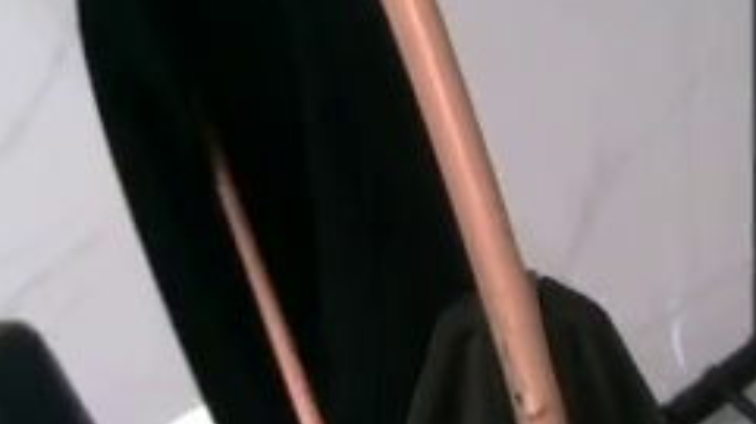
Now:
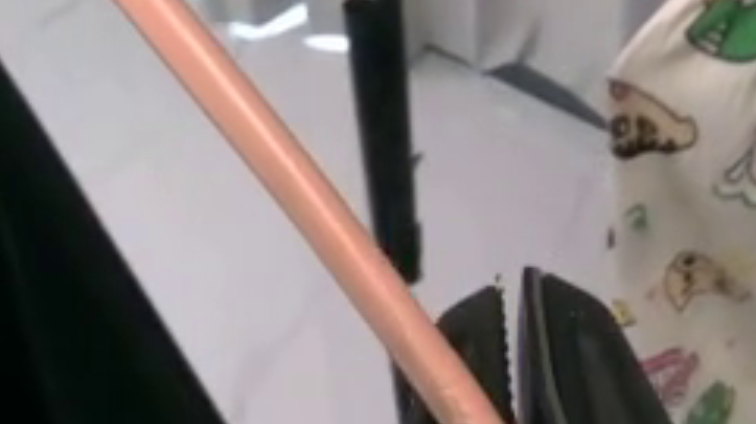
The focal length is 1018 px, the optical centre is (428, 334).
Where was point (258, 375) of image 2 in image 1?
[611, 179]
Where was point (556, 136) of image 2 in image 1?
out of view
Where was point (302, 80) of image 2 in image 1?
out of view
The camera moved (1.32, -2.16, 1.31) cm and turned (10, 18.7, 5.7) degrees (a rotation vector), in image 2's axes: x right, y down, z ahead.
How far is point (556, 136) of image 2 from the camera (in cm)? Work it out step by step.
Match in image 1: out of view, so can't triangulate
Depth ≈ 174.5 cm
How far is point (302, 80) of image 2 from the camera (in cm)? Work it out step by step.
Match in image 1: out of view, so can't triangulate
Depth ≈ 189.4 cm
